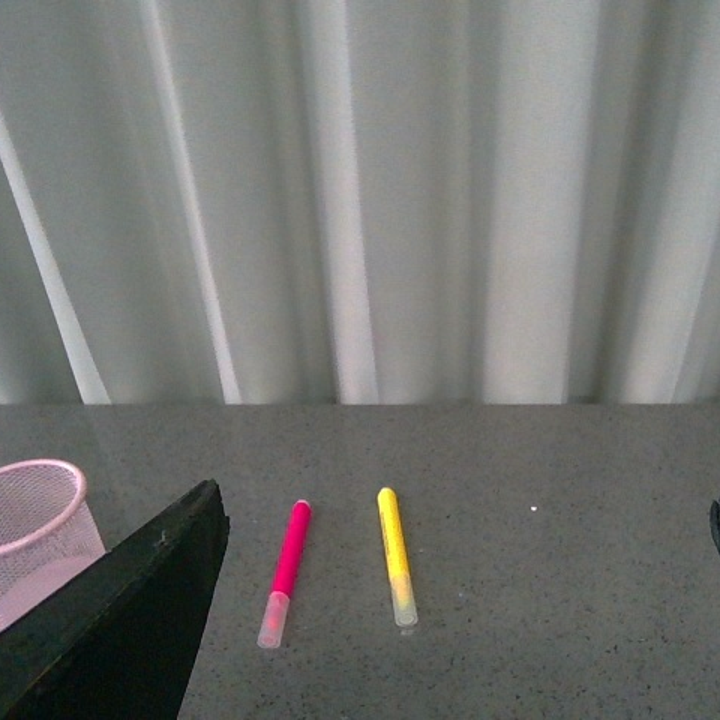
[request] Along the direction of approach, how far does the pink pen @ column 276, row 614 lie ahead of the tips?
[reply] ~19.6 cm.
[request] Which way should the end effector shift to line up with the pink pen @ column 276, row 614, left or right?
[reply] Left.
